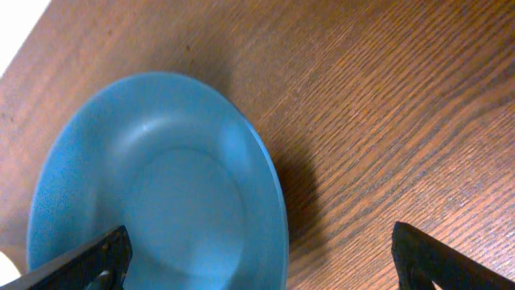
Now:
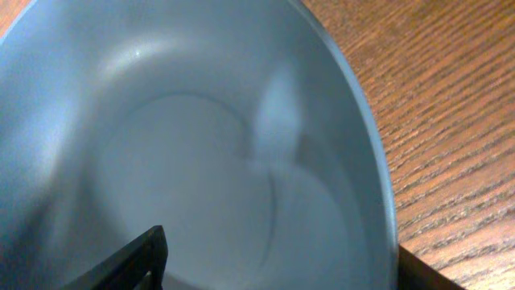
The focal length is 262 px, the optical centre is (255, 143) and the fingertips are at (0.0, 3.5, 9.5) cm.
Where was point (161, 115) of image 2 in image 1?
[164, 164]
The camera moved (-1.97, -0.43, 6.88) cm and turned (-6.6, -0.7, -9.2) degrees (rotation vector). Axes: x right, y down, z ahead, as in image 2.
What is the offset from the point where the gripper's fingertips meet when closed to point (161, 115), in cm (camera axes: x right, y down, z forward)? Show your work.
Same point in image 1: (164, 164)
Lens distortion: small
With the camera's turn undone = (164, 164) rotated by (6.6, 0.7, 9.2) degrees = (168, 119)
Shift in x = 168 − 161 = 7 px, too small to triangulate
Depth by eye ≈ 13.2 cm
Right of the camera = (x − centre x) × depth / focal length = (161 − 255) × 13.2 / 262 = -4.7 cm
Down from the camera = (y − centre y) × depth / focal length = (115 − 143) × 13.2 / 262 = -1.4 cm
Offset = (right, down, depth) − fingertips = (-4.7, -1.4, 13.2) − (0.0, 3.5, 9.5) = (-4.7, -4.9, 3.7) cm
Between the fingers? no
